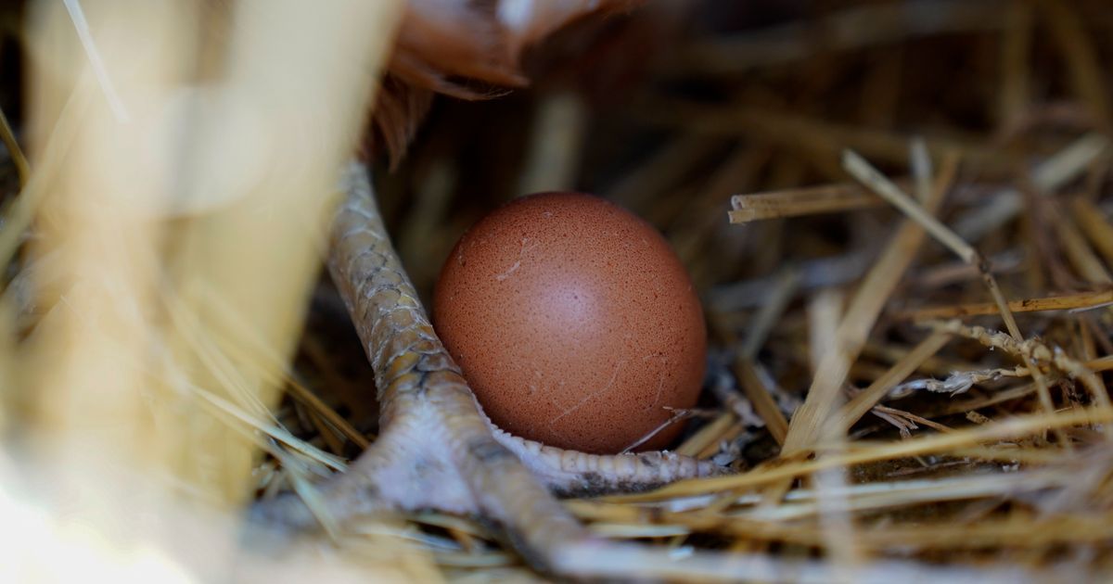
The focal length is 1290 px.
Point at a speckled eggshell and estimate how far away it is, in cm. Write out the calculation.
Pixel: (573, 322)
Opposite edges: (464, 234), (689, 406)
Apparent span = sqrt((689 - 464)^2 + (406 - 234)^2) = 283 px
Physical span ≈ 4.6 cm
Depth = focal length * physical span / apparent span = 1290 * 4.6 / 283 = 21.0 cm
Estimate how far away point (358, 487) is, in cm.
18.5
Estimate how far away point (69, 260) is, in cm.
21.6
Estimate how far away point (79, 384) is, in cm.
20.3
